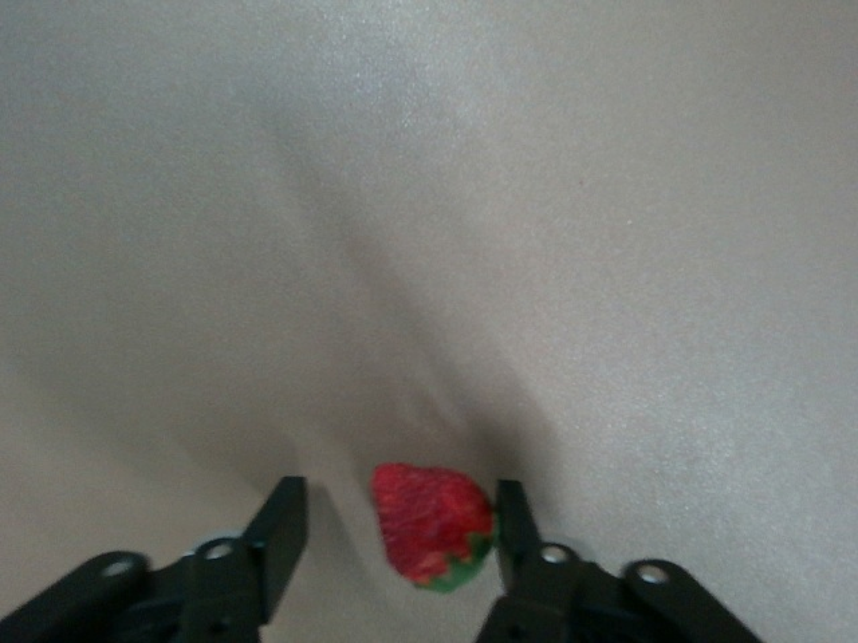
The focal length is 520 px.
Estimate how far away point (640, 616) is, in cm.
9.9
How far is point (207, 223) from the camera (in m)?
0.155
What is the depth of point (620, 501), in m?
0.151
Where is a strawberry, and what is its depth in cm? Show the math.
Location: (431, 527)
Edges: (434, 468), (434, 590)
Size in pixels = 590 − 468 = 122 px
True size ≈ 3.2 cm
Distance = focal length × true size / size in pixels = 520 × 3.2 / 122 = 13.6 cm
